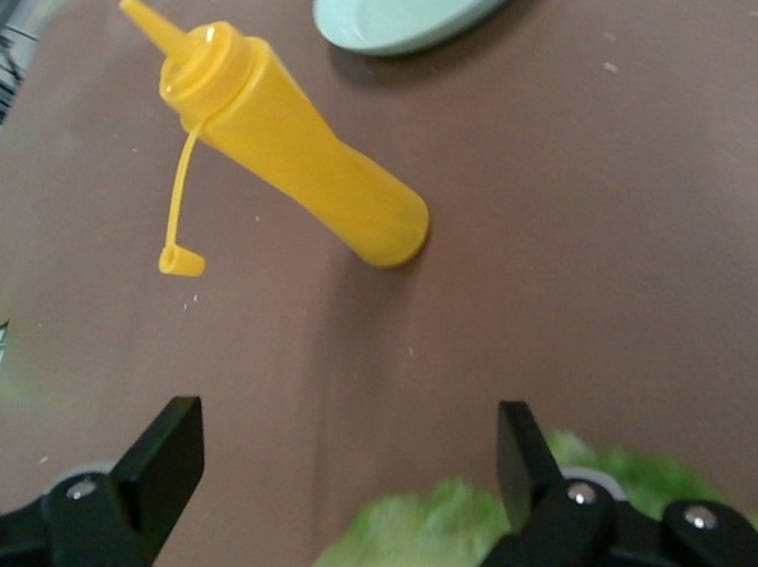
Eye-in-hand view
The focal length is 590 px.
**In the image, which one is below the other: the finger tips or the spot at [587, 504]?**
The spot at [587, 504] appears below the finger tips in the image.

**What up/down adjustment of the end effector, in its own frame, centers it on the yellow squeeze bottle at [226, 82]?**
It's 0.099 m up.

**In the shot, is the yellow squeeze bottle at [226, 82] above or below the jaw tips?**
The yellow squeeze bottle at [226, 82] appears above the jaw tips in the shot.

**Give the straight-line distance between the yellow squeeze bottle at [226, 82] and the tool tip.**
0.126 m away.

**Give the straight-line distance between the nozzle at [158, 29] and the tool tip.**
0.151 m away.

